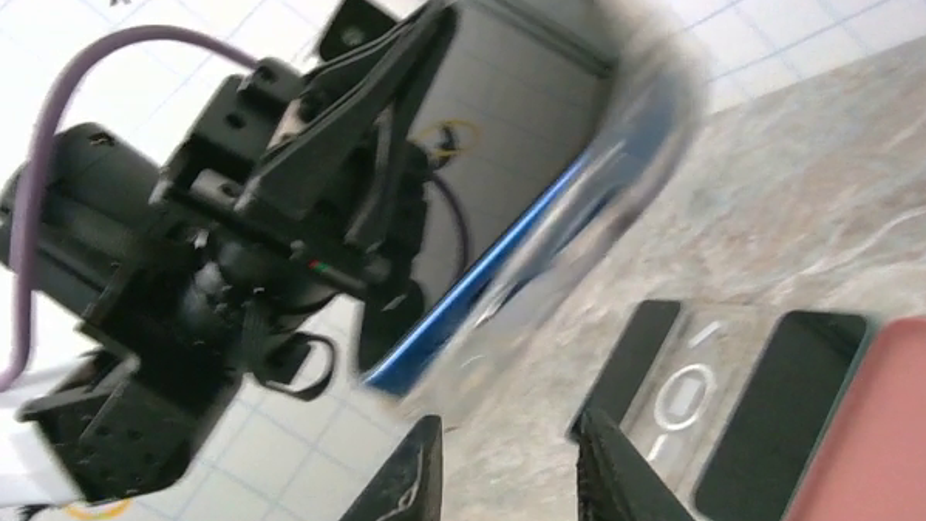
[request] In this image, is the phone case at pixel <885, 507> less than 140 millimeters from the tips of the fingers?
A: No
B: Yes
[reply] A: No
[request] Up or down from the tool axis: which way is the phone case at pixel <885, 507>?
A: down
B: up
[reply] A: down
